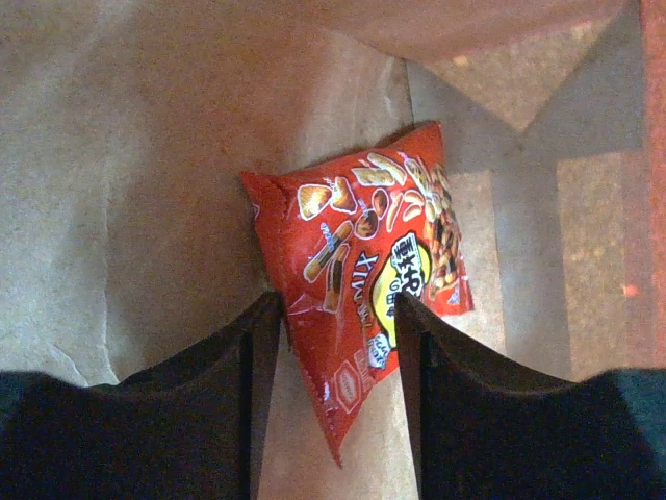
Query: Is a red packet visible?
Result: Yes
Query: How far does the camera sit from the surface at (277, 278)? Answer in centimeters.
Result: 14.1
